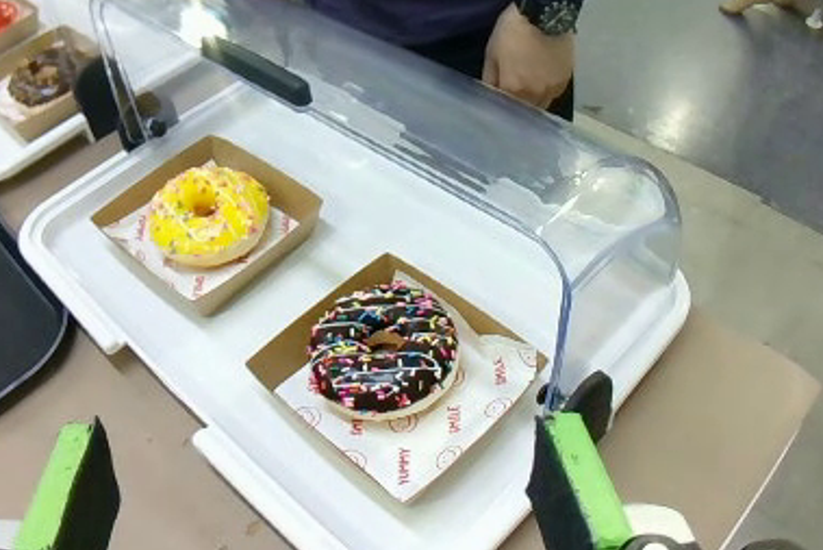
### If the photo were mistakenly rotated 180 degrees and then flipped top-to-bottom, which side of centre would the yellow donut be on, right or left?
right

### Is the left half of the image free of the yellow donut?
no

